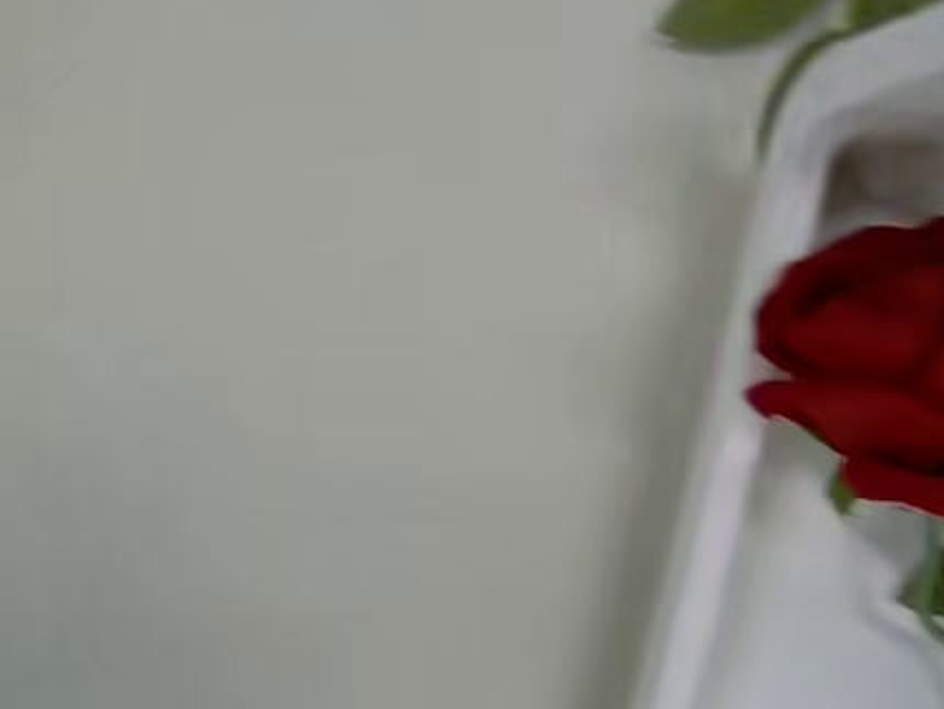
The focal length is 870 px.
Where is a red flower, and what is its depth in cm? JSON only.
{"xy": [942, 367], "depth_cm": 22.1}
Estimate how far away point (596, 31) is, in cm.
28.7
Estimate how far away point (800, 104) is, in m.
0.261
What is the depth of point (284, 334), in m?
0.319
